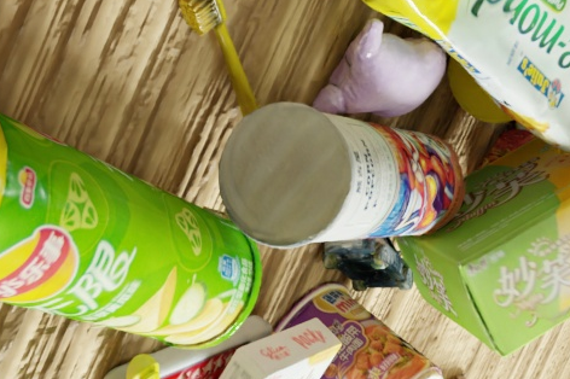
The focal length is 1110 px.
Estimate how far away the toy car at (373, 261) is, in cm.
75.8
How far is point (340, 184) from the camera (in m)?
0.60
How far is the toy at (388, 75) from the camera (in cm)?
67.0
